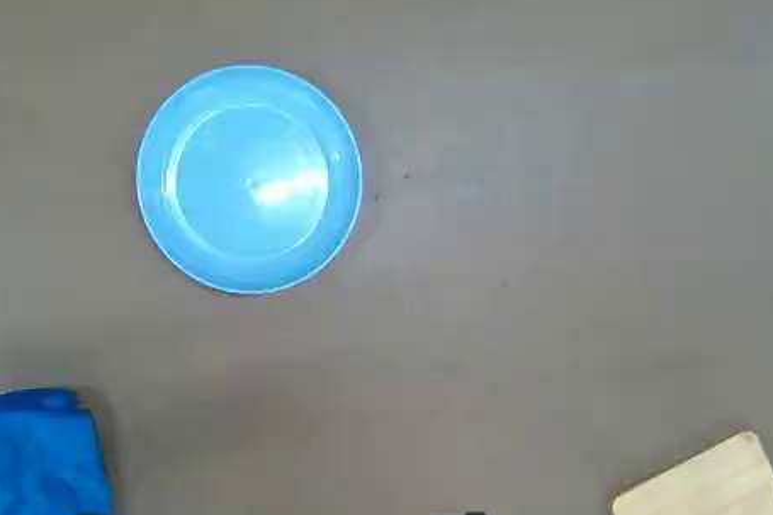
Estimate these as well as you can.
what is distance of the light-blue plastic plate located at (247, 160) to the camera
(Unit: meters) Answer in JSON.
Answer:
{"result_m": 0.590}
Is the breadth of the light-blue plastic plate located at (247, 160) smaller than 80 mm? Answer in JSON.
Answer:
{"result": false}
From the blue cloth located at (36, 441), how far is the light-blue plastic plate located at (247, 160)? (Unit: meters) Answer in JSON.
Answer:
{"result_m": 0.312}
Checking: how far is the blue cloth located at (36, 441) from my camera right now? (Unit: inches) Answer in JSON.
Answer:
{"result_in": 22.8}
